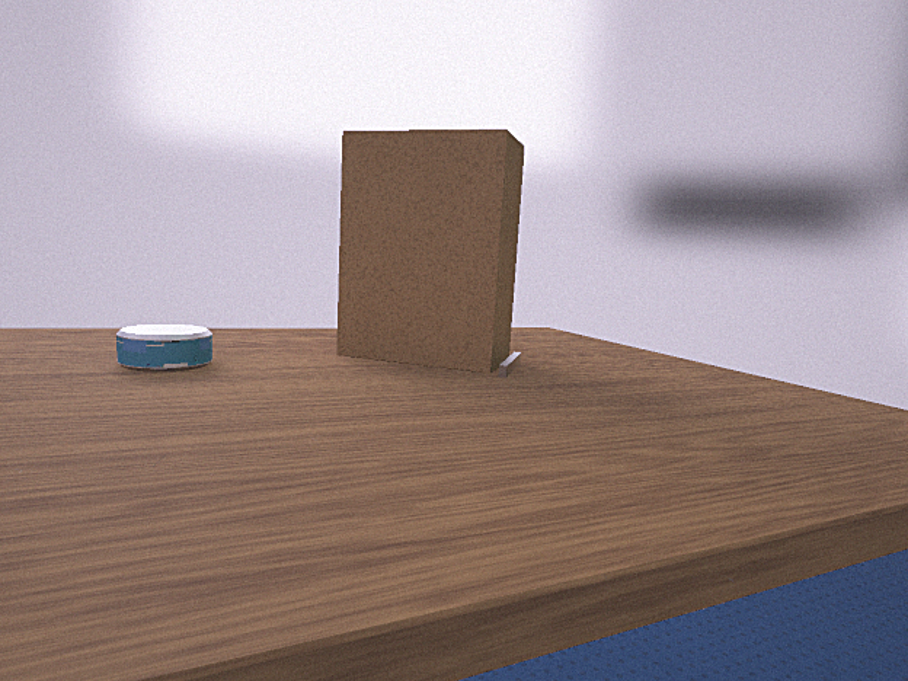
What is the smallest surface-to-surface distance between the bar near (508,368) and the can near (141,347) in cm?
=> 29.2
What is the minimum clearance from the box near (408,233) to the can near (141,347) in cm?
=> 13.9
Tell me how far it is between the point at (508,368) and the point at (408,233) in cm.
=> 18.3
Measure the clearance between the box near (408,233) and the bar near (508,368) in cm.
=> 0.6
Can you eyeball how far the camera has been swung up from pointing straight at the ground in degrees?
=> 82
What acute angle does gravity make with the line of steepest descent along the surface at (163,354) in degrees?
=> 0
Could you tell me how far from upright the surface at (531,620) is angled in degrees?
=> 0
